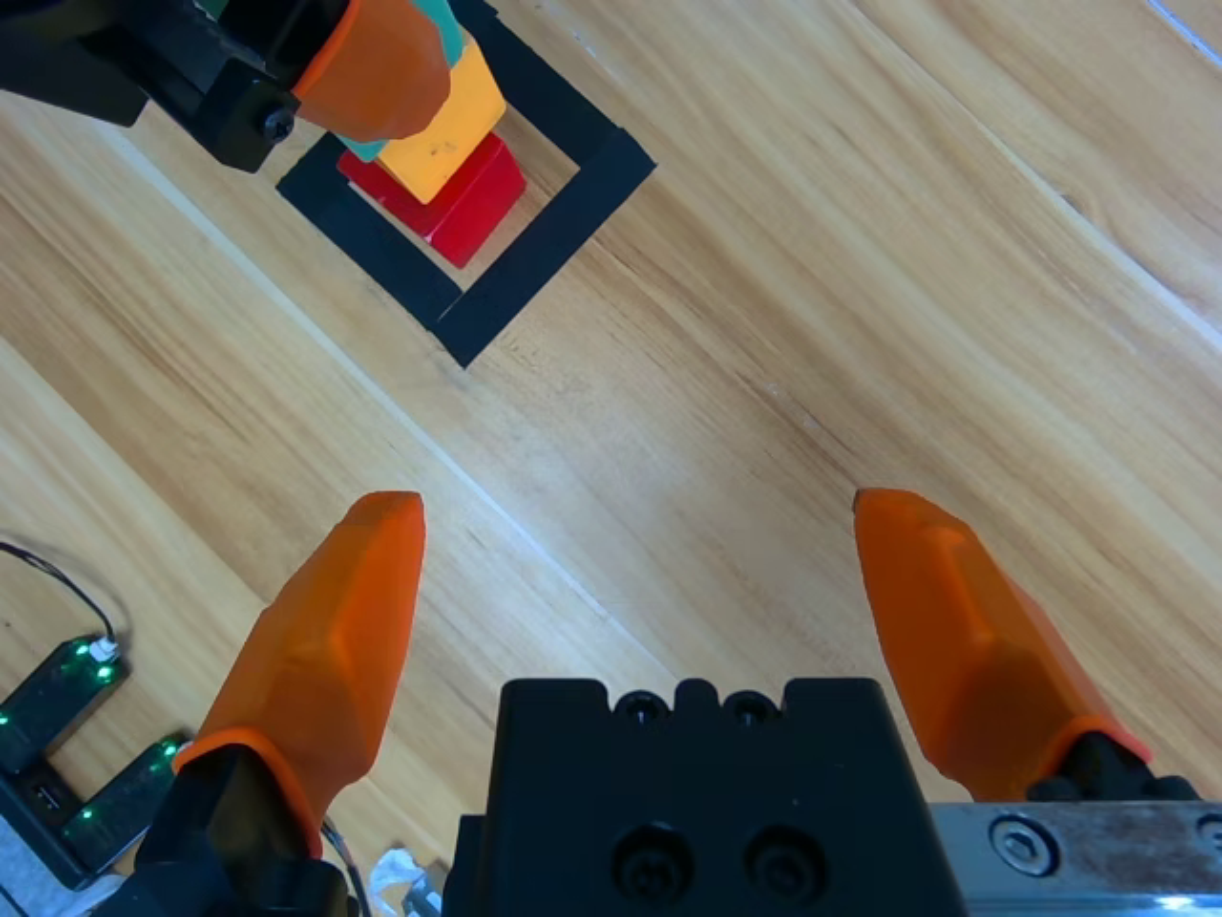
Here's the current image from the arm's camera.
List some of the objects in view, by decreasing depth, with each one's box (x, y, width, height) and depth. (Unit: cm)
- black electronic device: [0, 636, 185, 254], 28.1 cm
- red block: [338, 134, 187, 133], 24.8 cm
- yellow block: [378, 36, 128, 167], 21.6 cm

